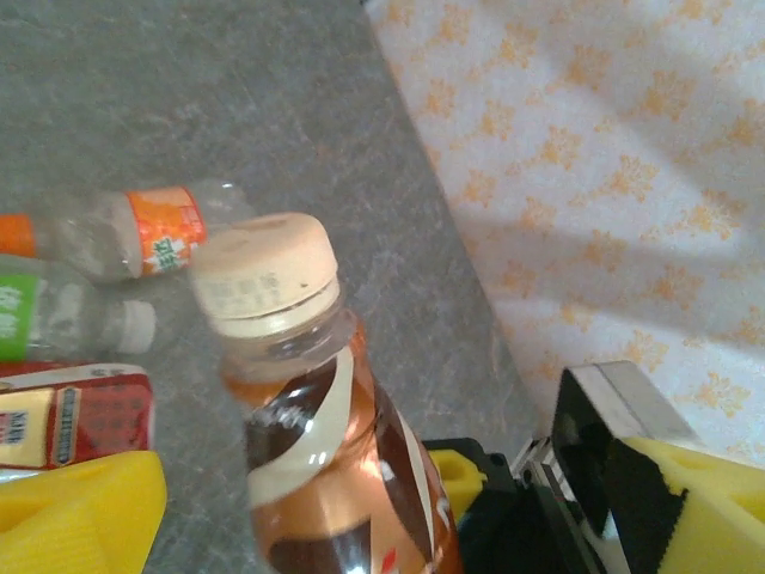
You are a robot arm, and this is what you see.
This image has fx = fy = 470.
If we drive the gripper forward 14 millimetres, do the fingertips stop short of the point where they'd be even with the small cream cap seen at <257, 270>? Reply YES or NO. YES
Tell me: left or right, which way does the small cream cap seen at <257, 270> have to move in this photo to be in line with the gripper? Right
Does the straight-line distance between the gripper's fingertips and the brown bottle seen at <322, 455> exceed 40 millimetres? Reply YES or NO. NO
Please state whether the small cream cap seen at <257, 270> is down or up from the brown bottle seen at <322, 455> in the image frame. Up
